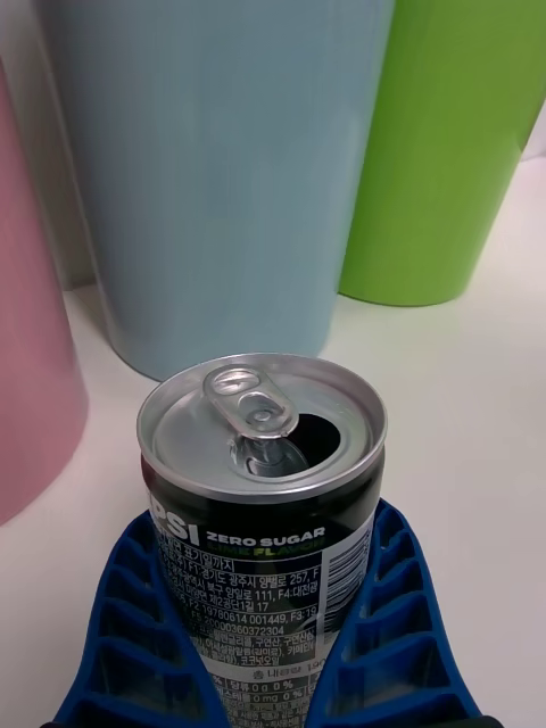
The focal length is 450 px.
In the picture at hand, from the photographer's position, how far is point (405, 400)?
0.855 feet

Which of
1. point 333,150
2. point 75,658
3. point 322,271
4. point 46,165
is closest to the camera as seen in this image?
point 75,658

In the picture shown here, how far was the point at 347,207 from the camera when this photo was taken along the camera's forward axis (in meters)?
0.226

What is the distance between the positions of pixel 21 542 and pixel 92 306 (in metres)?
0.181

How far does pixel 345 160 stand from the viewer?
0.660 feet

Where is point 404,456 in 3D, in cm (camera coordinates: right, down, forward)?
(6.8, 4.6, 22.8)

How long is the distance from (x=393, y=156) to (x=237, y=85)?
0.141 meters

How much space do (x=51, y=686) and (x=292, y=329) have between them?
18.2 centimetres

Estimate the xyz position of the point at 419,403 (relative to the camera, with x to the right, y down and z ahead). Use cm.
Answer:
(8.6, 2.1, 26.0)

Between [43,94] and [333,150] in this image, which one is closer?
[333,150]

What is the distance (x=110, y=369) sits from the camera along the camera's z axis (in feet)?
0.885

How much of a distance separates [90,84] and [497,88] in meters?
0.212

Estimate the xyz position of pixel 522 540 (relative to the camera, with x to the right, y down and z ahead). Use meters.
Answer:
(0.109, 0.075, 0.191)

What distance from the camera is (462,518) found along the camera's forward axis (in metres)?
0.200

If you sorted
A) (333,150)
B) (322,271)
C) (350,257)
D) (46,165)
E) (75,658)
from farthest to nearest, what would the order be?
(350,257) > (46,165) > (322,271) > (333,150) > (75,658)

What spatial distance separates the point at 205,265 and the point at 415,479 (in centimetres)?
14.3

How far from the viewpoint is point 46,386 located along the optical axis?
18.8cm

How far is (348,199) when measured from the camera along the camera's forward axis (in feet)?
0.730

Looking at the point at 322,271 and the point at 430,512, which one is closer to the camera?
the point at 430,512

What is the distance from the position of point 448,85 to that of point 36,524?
0.981 feet

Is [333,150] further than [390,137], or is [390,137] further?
[390,137]

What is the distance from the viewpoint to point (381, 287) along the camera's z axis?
0.329m

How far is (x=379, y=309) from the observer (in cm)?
33.7
